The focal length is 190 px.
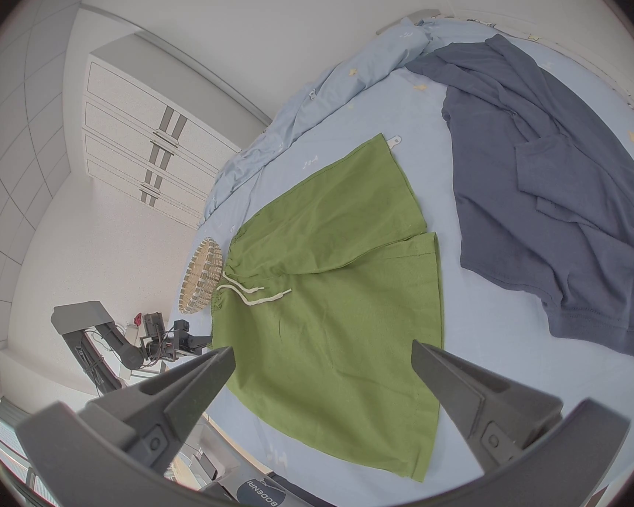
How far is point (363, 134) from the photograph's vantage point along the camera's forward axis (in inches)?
14.92

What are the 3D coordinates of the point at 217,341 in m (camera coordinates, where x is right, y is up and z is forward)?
(-0.218, -0.192, 0.366)

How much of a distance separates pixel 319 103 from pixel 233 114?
1177 mm

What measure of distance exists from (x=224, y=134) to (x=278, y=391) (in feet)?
5.100

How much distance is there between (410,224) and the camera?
0.706 feet

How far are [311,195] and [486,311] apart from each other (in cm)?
36.1

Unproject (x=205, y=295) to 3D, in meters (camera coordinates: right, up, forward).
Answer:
(-0.336, -0.125, 0.519)

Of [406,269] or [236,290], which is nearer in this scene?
[406,269]

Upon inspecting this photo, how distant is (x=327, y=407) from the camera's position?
0.637 feet

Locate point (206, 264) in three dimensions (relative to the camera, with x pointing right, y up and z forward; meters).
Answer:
(-0.321, -0.031, 0.508)

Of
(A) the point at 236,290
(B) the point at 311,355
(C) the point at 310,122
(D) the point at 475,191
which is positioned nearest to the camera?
(D) the point at 475,191

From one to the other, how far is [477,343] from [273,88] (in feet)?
6.226

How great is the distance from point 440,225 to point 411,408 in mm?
204

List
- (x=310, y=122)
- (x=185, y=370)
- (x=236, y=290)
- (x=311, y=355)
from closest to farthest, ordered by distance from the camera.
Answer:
(x=185, y=370), (x=311, y=355), (x=236, y=290), (x=310, y=122)

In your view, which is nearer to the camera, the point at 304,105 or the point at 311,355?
the point at 311,355

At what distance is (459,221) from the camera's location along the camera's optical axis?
0.182 meters

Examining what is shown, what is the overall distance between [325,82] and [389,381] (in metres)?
0.870

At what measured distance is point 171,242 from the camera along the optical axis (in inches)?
91.98

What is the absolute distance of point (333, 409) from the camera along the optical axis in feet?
0.617

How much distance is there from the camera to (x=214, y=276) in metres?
0.535

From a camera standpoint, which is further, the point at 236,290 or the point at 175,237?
the point at 175,237

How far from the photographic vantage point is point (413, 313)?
186 mm

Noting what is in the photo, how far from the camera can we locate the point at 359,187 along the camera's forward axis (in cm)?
29.9
